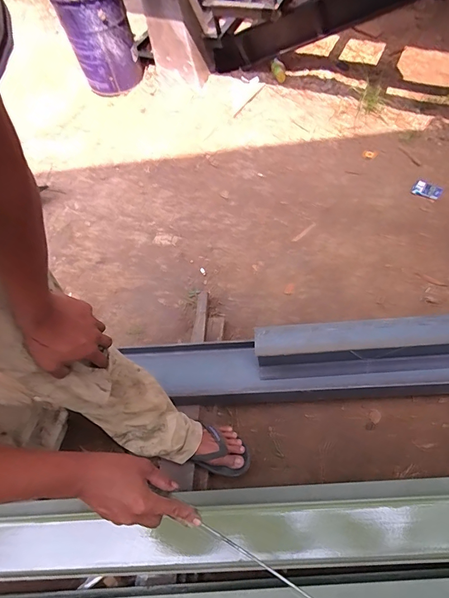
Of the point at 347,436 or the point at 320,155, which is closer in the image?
the point at 347,436

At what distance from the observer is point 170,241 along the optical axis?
1393 millimetres

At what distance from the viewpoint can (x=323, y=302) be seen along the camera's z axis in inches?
45.06

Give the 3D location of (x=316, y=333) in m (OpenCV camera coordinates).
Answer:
(0.217, 0.086, 0.824)

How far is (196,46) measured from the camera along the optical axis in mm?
1789

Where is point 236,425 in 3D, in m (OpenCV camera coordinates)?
(0.037, 0.348, 0.965)

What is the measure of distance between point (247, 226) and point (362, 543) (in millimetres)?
1085

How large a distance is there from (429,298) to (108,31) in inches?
67.80

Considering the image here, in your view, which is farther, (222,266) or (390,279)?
(222,266)

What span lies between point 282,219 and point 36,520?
113.0 centimetres

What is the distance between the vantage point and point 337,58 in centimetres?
190.4

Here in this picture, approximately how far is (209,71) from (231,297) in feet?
4.14

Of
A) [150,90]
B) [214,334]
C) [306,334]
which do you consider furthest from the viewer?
[150,90]

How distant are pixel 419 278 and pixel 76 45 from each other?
1750mm

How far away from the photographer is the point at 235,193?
1.49 metres

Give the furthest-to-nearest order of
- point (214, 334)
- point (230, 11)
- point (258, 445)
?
point (230, 11), point (214, 334), point (258, 445)

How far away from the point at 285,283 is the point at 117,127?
1252 millimetres

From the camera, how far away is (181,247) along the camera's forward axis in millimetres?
1373

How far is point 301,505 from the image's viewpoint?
1.987ft

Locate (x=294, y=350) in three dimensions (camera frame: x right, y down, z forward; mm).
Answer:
(164, 122, 818)

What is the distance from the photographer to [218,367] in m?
0.98

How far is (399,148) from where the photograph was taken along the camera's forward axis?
149.2 cm
